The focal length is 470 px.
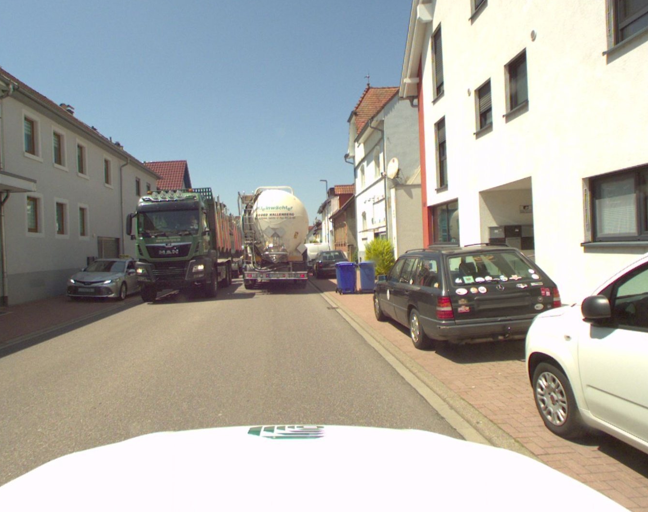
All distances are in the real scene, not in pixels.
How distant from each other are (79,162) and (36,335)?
41.8 feet

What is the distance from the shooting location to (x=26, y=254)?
1464 cm

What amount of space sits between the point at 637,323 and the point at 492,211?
9922mm

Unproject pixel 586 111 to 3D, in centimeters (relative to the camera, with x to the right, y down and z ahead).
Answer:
(423, -234, 807)

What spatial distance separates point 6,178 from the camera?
1177cm

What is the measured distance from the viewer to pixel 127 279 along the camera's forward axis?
1610 cm

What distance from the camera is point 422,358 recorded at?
633 cm

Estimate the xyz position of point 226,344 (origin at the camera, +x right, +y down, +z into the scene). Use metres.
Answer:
(-1.58, 1.41, 7.38)

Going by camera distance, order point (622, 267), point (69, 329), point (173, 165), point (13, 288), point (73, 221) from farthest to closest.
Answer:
point (173, 165)
point (73, 221)
point (13, 288)
point (69, 329)
point (622, 267)

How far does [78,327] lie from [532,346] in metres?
9.44

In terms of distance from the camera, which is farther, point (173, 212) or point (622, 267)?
point (173, 212)

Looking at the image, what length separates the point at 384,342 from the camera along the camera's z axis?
754cm

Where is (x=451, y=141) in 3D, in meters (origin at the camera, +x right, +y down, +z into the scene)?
(3.67, -3.34, 14.16)

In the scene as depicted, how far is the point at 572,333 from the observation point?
353cm

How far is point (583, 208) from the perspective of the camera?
832 centimetres

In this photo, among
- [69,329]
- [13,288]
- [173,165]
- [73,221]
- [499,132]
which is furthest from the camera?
[173,165]

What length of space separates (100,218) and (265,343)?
17067 millimetres

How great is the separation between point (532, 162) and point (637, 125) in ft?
9.08

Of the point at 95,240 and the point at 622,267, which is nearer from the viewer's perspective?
the point at 622,267

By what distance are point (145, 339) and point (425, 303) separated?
489 centimetres

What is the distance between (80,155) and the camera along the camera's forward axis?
1964 centimetres

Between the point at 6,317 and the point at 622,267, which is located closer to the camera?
the point at 622,267

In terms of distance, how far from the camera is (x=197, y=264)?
1485cm
